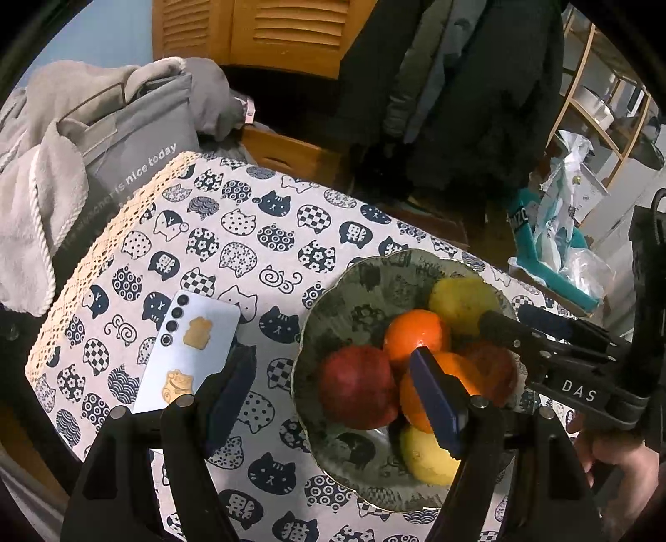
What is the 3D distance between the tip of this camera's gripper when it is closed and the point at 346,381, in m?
0.053

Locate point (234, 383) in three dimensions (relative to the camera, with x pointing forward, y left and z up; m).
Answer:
(0.088, 0.037, -0.039)

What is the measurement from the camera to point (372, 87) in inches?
14.96

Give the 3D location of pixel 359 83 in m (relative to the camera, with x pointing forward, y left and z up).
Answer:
(0.382, -0.054, 0.381)

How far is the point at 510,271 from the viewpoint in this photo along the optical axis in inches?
17.49

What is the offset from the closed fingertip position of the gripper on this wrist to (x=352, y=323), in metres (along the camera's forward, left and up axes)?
(0.126, -0.022, -0.008)

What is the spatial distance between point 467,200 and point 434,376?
0.678m

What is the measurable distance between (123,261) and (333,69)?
1.825 feet

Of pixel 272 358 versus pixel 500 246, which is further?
pixel 500 246

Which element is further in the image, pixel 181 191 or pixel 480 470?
pixel 181 191

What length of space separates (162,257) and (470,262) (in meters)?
0.378

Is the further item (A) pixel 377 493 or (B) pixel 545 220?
(B) pixel 545 220

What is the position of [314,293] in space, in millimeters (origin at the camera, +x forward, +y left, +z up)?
(265, 17, -12)

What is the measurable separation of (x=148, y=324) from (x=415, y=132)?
515 mm

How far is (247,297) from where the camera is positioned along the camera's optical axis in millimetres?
249

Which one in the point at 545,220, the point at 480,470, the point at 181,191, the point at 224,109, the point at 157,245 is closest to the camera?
the point at 480,470

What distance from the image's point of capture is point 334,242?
290 mm

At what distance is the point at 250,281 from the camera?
0.256 m

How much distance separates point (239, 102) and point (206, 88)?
0.422ft

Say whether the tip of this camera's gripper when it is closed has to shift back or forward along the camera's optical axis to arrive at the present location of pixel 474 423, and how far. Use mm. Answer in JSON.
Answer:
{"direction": "back", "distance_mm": 67}

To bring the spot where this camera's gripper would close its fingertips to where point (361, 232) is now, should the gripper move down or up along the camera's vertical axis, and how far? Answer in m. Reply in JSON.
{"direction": "up", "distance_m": 0.092}

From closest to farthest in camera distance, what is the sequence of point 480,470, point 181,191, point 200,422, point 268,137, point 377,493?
point 480,470 → point 200,422 → point 377,493 → point 181,191 → point 268,137

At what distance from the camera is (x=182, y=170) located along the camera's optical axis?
11.50 inches

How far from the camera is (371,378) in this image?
6.63 inches

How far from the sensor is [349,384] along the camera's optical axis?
0.168 metres

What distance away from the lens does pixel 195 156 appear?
30.7cm

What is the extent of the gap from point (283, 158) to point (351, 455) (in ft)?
2.432
